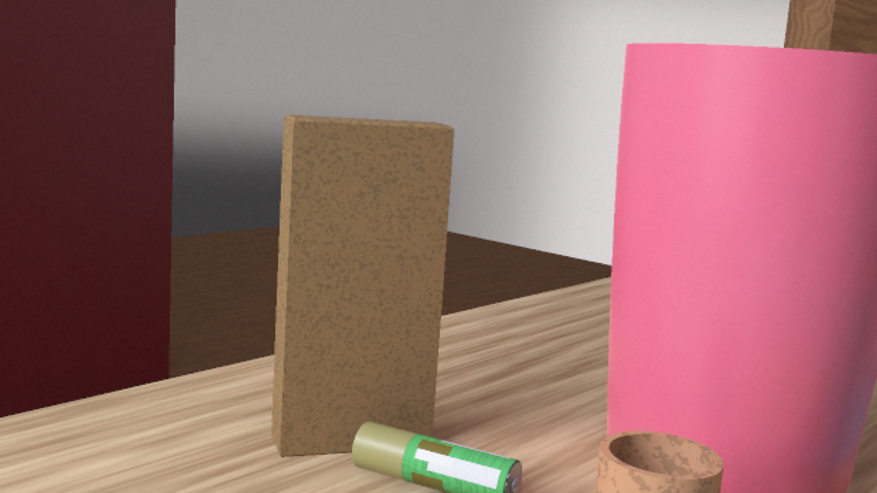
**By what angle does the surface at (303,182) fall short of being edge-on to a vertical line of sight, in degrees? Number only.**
0

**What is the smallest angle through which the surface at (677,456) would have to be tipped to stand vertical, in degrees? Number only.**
0

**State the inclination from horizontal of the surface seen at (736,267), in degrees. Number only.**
87

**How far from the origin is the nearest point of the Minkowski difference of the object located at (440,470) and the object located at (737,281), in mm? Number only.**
46

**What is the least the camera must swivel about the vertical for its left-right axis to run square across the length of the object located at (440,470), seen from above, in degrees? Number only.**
64

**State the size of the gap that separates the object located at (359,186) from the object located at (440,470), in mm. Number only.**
5

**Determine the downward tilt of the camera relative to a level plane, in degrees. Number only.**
10

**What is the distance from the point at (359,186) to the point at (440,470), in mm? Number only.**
87

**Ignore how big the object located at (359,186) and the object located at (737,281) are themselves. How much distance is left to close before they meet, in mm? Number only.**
54

